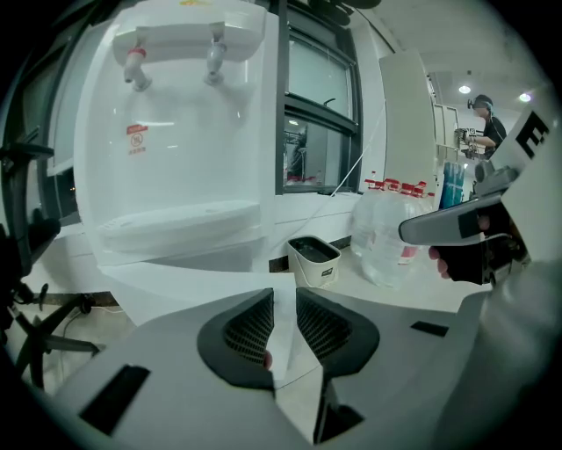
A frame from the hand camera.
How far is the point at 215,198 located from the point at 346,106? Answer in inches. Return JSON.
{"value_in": 61.5}

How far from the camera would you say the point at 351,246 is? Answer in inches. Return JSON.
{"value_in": 34.9}

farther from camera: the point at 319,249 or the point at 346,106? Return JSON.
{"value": "point at 346,106"}

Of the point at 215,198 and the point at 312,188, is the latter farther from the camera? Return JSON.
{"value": true}

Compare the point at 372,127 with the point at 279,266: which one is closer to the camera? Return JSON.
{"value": "point at 279,266"}

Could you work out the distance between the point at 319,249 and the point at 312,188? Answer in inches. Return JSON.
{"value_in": 21.5}

